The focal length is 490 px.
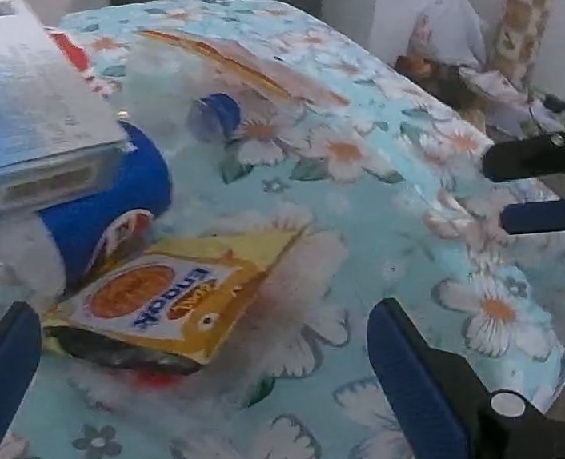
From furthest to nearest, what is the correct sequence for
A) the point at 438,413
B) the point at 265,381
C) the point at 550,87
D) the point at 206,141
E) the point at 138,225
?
the point at 550,87 → the point at 206,141 → the point at 138,225 → the point at 265,381 → the point at 438,413

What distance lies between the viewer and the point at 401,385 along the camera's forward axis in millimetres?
97

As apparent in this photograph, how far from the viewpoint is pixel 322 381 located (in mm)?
216

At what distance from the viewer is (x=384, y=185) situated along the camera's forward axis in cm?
34.4

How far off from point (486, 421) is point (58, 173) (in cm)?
16.4

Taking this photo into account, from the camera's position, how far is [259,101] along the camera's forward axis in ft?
1.065

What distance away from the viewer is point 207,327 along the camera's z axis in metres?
0.175

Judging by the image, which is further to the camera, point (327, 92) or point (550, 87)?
point (550, 87)

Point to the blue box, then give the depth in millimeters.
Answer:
[11, 104], 170 millimeters

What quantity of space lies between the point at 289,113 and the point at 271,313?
19.9 centimetres

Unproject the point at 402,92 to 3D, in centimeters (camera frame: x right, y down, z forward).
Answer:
(12.4, -13.5, 47.7)

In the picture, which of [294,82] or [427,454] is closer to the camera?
[427,454]

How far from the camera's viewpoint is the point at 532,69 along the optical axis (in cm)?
158.8

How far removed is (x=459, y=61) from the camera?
1617 mm

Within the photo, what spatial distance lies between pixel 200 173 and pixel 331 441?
0.636 feet

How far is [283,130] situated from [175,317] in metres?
0.217

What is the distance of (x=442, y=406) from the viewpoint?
8.1cm

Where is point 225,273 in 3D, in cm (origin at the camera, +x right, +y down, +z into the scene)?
(-2.4, 1.9, 20.5)
